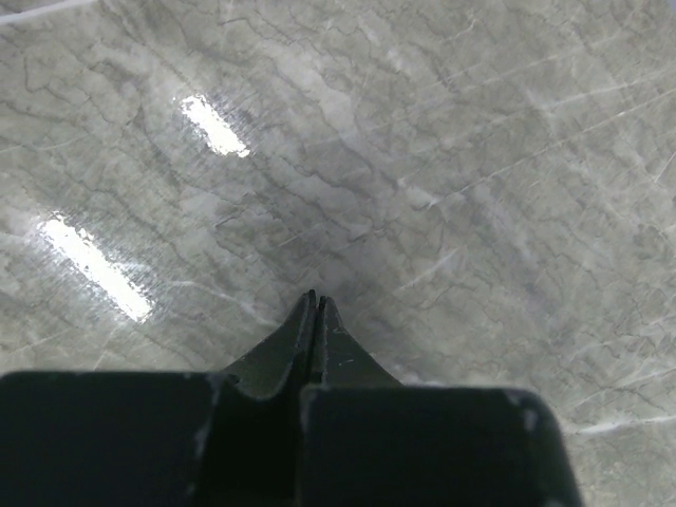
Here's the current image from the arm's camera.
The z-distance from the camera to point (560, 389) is 0.18 metres.
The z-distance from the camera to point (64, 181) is 0.13 metres.
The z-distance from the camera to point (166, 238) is 0.14 metres.
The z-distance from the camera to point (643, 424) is 0.19 metres.
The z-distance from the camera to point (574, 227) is 0.17 metres.
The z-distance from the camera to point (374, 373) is 0.08 metres.
